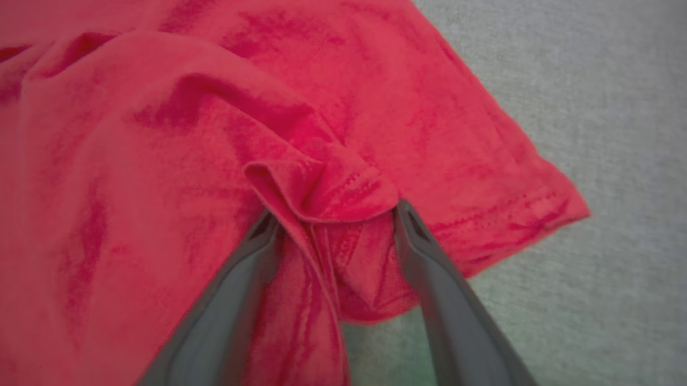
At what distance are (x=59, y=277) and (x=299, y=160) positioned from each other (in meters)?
0.100

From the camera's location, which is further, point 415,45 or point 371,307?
point 415,45

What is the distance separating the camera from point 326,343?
0.083 m

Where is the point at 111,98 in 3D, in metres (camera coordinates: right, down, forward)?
(-0.099, -0.040, 0.110)

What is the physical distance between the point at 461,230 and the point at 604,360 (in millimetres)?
60

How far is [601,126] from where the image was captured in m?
0.102

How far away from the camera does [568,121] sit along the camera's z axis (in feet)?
0.337

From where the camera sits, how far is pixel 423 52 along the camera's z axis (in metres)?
0.113

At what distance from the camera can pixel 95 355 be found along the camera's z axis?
0.278 ft

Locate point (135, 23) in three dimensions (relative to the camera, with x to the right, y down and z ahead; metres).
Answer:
(-0.100, -0.082, 0.123)

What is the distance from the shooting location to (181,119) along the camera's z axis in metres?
0.100

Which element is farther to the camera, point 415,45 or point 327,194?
point 415,45

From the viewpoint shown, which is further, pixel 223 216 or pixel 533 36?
pixel 533 36

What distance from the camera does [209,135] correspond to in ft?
0.328

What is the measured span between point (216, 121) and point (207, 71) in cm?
1.9

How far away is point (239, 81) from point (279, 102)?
0.056 feet

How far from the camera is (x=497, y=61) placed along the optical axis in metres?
0.114

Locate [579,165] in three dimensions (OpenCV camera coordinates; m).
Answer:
(0.091, -0.010, 0.097)

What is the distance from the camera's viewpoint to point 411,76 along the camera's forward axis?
0.110m

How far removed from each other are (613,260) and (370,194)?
0.286 feet
